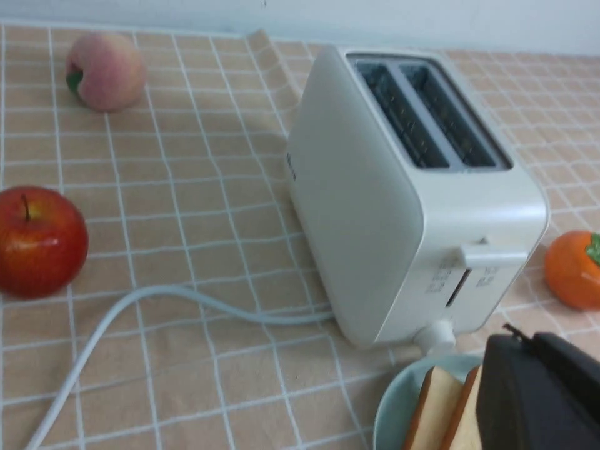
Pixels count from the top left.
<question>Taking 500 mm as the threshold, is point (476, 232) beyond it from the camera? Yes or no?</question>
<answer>No</answer>
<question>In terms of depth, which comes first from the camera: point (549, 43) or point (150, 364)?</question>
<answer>point (150, 364)</answer>
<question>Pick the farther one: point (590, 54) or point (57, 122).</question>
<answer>point (590, 54)</answer>
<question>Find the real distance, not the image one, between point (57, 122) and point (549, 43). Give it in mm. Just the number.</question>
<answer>797</answer>
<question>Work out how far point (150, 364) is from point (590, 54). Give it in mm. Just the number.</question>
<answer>966</answer>
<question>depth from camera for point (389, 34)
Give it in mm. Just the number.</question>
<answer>840</answer>
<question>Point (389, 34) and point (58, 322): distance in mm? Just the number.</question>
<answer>633</answer>
